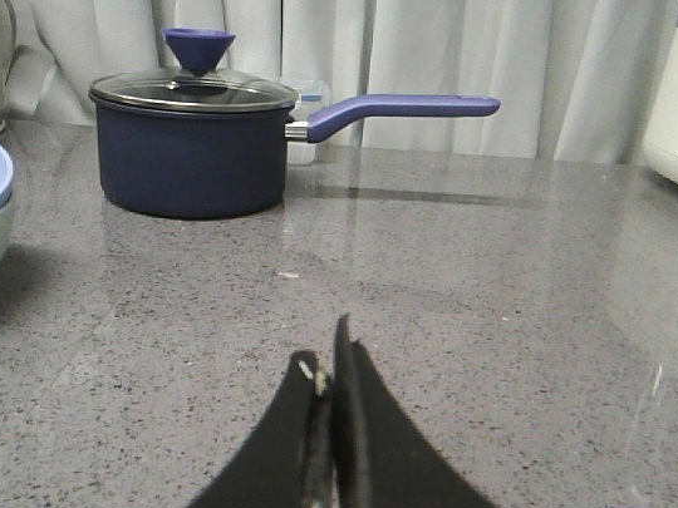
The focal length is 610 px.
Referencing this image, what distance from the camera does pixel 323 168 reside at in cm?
66.2

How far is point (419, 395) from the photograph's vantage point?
0.924ft

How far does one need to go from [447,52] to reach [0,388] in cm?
63.2

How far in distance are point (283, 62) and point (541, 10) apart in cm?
30.7

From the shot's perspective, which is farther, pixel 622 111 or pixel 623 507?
pixel 622 111

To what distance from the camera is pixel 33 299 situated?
1.142 ft

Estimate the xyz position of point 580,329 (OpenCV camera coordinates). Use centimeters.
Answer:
(13.4, 4.1, 34.7)

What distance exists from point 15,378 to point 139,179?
0.760 ft

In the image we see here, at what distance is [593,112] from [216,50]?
18.50 inches

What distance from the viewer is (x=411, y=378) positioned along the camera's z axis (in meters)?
0.294

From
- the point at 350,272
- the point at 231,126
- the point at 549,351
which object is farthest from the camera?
the point at 231,126

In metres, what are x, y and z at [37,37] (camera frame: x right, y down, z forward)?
(-0.391, -0.282, 0.785)

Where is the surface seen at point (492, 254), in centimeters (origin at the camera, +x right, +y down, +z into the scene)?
(11.1, 0.0, 44.5)

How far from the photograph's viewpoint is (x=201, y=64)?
0.522 metres

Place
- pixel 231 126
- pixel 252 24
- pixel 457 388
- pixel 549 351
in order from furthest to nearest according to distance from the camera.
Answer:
pixel 252 24
pixel 231 126
pixel 549 351
pixel 457 388

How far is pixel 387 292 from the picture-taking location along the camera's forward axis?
37.7 cm

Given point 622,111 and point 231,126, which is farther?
point 622,111

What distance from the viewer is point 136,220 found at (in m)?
0.479

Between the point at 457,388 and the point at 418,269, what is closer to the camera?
the point at 457,388

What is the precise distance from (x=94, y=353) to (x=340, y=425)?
0.793 feet

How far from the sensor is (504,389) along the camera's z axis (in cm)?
28.9

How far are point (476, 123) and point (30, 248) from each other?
0.536 meters

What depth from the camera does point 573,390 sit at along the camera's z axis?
292 mm
